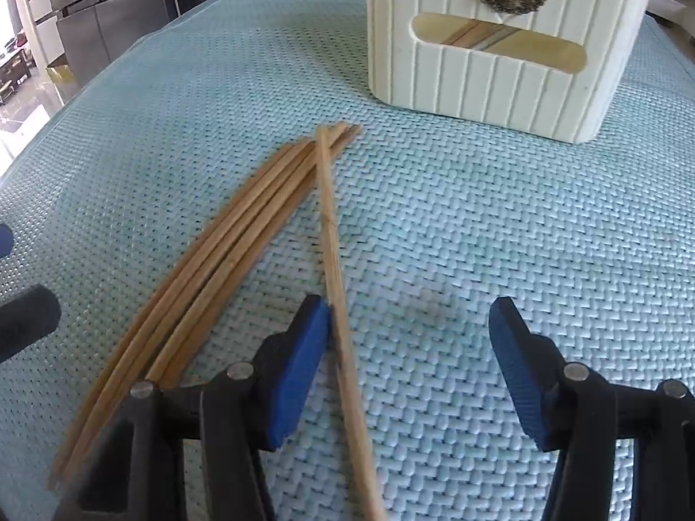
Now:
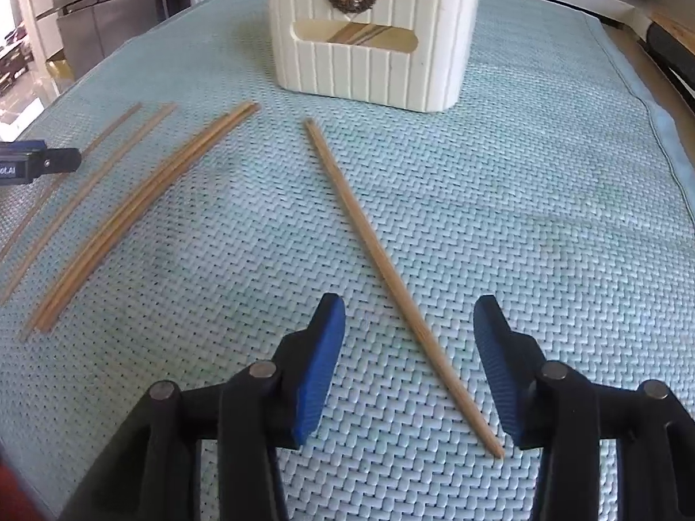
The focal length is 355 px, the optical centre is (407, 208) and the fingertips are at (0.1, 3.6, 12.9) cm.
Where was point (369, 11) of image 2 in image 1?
[531, 14]
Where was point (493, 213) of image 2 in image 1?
[676, 275]
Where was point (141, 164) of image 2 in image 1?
[193, 218]
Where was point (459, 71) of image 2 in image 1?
[612, 94]
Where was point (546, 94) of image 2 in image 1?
[661, 115]
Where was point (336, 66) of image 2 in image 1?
[471, 80]
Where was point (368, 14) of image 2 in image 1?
[530, 17]
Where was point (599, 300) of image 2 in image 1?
out of view
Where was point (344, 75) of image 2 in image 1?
[479, 93]
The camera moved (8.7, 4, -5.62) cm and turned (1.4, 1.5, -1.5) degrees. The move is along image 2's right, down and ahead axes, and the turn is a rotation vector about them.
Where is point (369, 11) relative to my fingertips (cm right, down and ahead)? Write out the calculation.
In image 1: (531, 14)
Lens distortion: too large to triangulate
Depth by eye ≈ 21.1 cm
Right of the camera ≈ -2.6 cm
Down from the camera ≈ -13.2 cm
Offset = (right, down, depth) - fingertips = (-2.6, -13.2, 21.1) - (0.1, 3.6, 12.9) = (-2.7, -16.8, 8.2) cm
Between the fingers? no
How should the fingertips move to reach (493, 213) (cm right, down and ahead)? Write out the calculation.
In image 1: (676, 275)
Lens distortion: too large to triangulate
Depth by eye ≈ 20.3 cm
Right of the camera = (x - centre x) × depth / focal length = (493 - 407) × 20.3 / 355 = 4.9 cm
Down from the camera = (y - centre y) × depth / focal length = (213 - 208) × 20.3 / 355 = 0.3 cm
Offset = (right, down, depth) - fingertips = (4.9, 0.3, 20.3) - (0.1, 3.6, 12.9) = (4.8, -3.3, 7.4) cm
Between the fingers? no
